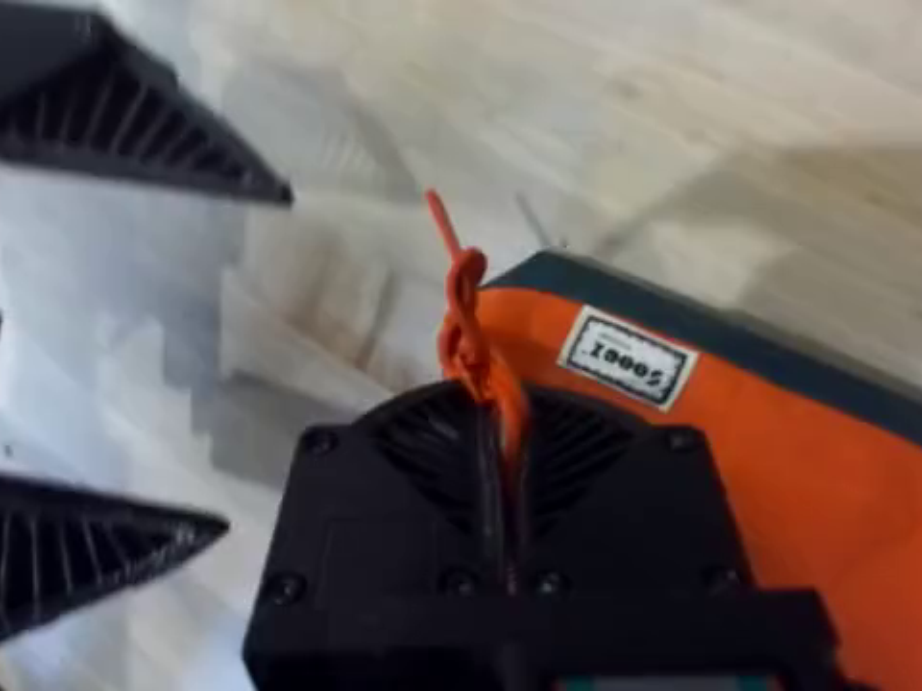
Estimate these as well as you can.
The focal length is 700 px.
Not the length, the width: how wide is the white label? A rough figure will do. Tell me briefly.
Around 0.02 metres, I'd say.

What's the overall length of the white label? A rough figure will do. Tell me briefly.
close to 0.04 metres

